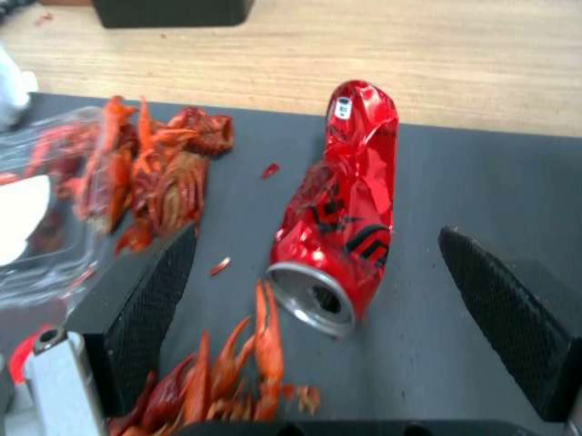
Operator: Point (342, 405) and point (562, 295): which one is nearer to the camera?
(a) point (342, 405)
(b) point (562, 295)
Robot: (b) point (562, 295)
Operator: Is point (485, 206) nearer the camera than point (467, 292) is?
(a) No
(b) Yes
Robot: (a) No
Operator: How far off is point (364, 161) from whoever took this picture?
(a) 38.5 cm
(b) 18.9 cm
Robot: (b) 18.9 cm
